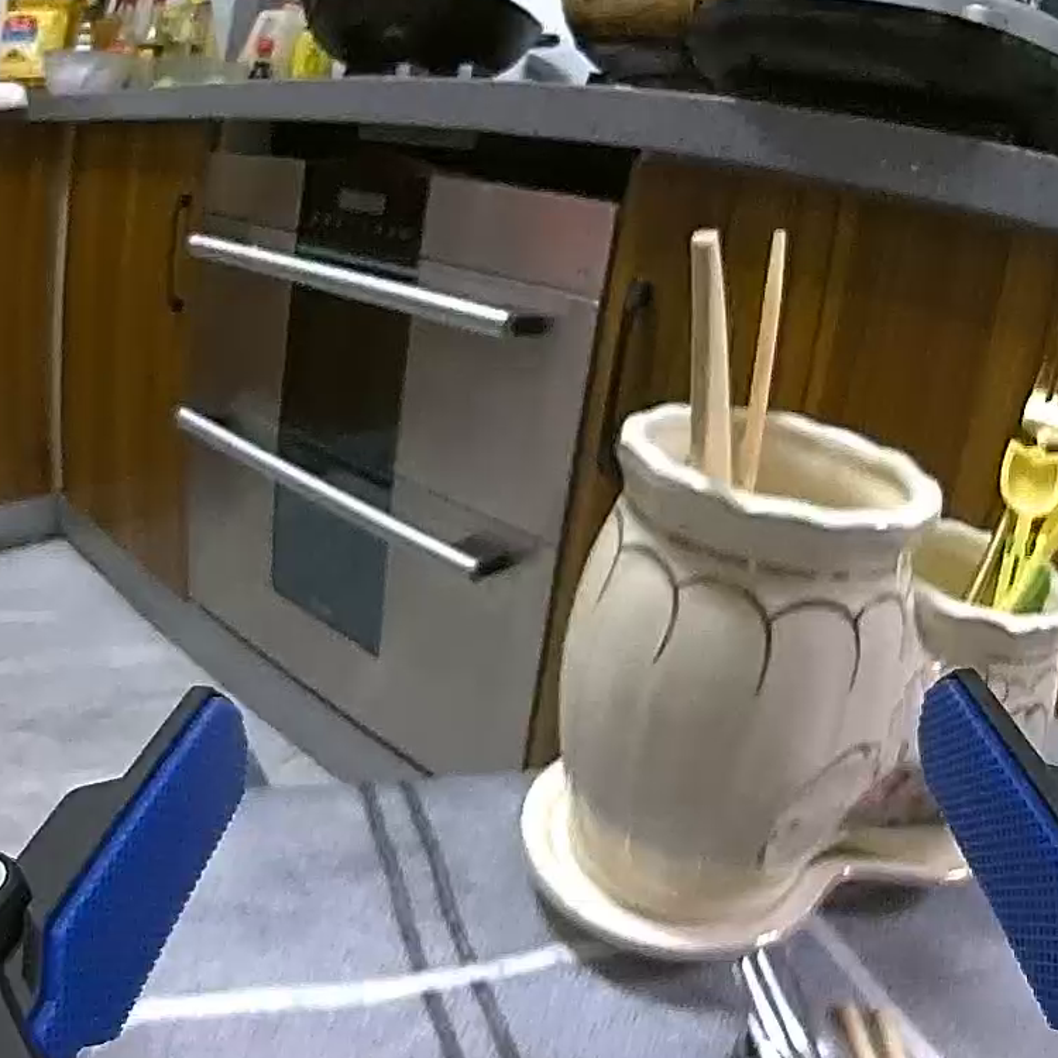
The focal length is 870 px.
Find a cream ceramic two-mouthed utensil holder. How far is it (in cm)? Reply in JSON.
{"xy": [738, 649], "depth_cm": 19.2}
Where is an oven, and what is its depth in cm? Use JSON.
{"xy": [409, 540], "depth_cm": 75.7}
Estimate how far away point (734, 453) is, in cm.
25.2
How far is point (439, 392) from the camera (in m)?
0.775
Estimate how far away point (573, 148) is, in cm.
71.4
